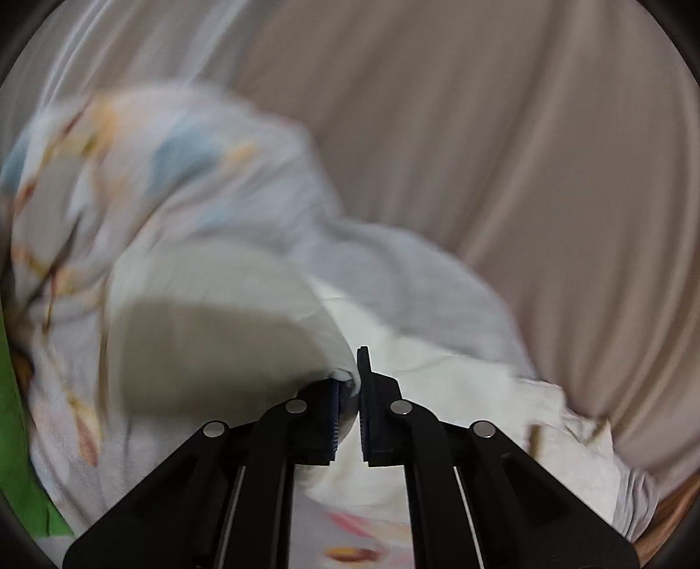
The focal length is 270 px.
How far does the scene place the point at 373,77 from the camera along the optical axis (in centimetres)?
26.4

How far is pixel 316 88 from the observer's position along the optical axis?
0.973ft

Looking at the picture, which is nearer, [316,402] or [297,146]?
[316,402]

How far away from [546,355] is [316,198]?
0.439 m

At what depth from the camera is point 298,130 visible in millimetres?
316

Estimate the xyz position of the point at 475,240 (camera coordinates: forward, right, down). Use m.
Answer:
(0.334, 0.172, -0.060)

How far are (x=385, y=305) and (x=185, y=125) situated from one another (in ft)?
0.885

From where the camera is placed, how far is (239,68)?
241mm

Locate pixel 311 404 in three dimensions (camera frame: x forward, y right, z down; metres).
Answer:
(0.080, -0.012, 0.039)

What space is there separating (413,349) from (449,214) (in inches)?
7.79

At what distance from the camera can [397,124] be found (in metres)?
0.293

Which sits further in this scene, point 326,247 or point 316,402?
point 326,247

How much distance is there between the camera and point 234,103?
0.789 ft

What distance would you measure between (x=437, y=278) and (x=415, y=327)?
7.2 centimetres

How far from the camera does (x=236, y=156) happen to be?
0.225 m

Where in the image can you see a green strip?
(18, 438)

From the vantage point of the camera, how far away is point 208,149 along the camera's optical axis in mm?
195

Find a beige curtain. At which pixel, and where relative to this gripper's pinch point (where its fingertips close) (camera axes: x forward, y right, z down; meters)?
[525, 153], offset (0.107, 0.206, -0.187)

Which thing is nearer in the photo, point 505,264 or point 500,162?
point 500,162
